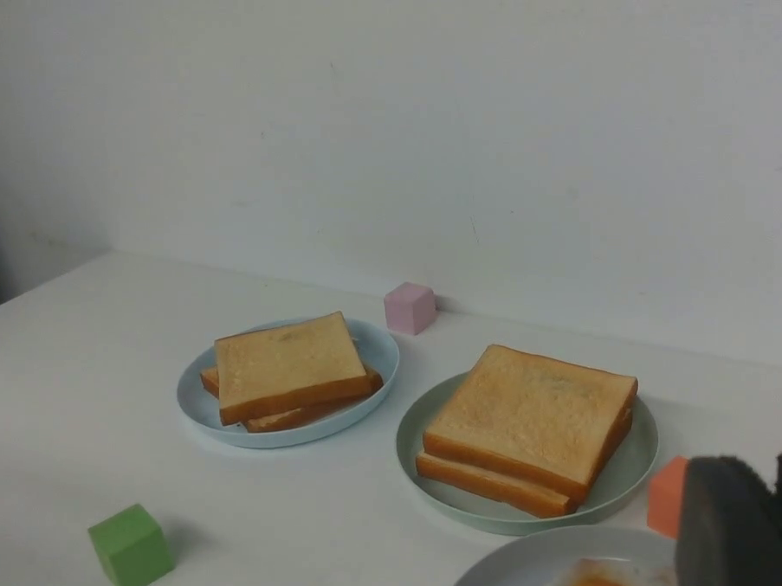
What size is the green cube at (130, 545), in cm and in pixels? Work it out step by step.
Actual span ≈ 4.8 cm
Endpoints: (114, 515), (150, 583)
Span in the image = √((150 − 114)² + (583 − 515)²) = 77 px
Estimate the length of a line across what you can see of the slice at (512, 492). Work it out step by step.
Actual span ≈ 11.4 cm
Endpoints: (416, 460), (572, 512)
Span in the image = √((572 − 416)² + (512 − 460)²) = 164 px
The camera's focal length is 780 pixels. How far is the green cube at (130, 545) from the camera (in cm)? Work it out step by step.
Distance from the camera = focal length × actual span / span in the image = 780 × 4.8 / 77 = 48.6 cm
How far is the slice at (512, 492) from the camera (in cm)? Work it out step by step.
Distance from the camera = focal length × actual span / span in the image = 780 × 11.4 / 164 = 54.2 cm
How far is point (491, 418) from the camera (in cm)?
54.0
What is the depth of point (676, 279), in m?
0.653
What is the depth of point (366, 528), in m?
0.520
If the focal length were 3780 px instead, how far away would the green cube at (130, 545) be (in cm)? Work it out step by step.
Distance from the camera = focal length × actual span / span in the image = 3780 × 4.8 / 77 = 235.6 cm
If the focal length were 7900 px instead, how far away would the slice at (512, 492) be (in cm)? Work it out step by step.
Distance from the camera = focal length × actual span / span in the image = 7900 × 11.4 / 164 = 549.1 cm
